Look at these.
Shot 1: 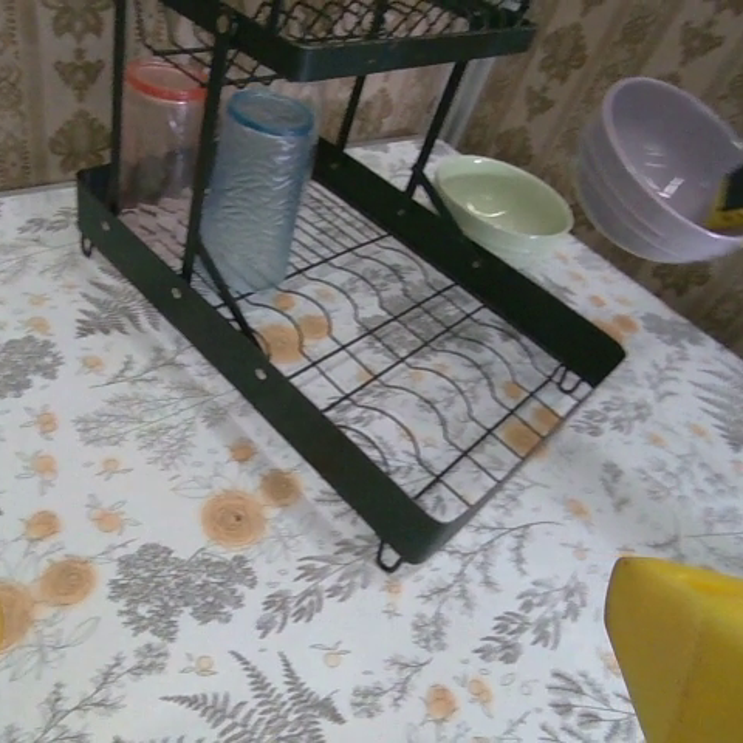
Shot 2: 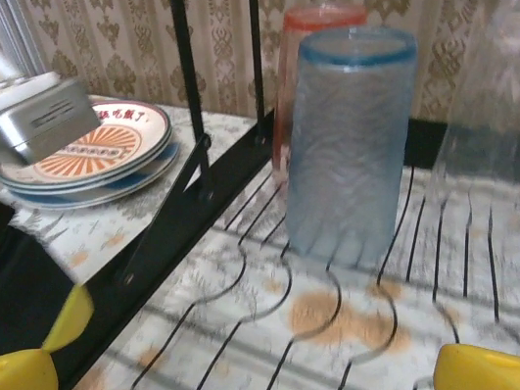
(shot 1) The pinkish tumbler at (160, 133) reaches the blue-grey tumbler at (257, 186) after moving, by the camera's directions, 7.2 cm to the right, 3.8 cm down and 0.4 cm forward.
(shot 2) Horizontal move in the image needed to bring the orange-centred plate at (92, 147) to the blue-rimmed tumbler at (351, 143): right.
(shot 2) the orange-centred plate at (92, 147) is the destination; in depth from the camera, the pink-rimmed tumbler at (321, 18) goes farther
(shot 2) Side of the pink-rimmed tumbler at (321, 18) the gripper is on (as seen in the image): left
